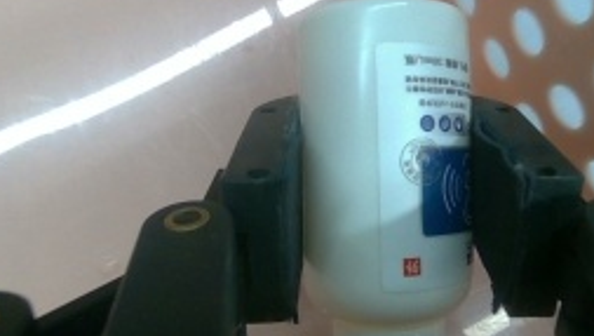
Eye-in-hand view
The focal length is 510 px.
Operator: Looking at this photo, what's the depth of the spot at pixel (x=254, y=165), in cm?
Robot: 8.0 centimeters
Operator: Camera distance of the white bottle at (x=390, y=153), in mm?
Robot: 80 millimeters
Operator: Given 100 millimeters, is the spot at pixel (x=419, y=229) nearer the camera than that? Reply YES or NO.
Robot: YES
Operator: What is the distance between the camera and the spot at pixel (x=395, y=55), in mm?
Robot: 81 millimeters
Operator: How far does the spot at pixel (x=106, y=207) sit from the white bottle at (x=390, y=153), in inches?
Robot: 3.0 inches
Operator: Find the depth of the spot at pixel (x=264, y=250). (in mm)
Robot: 78 millimeters
